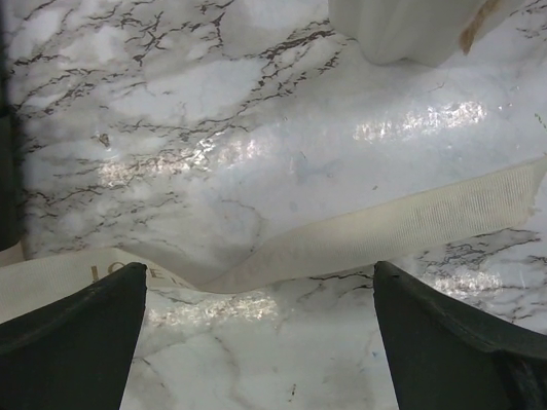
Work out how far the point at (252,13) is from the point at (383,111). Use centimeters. 7.5 cm.
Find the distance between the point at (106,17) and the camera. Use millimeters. 197 mm.
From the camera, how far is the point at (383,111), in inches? 7.2 in.
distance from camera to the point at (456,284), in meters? 0.184 m.
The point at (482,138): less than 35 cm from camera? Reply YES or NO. YES.
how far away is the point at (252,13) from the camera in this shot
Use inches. 7.4 in.
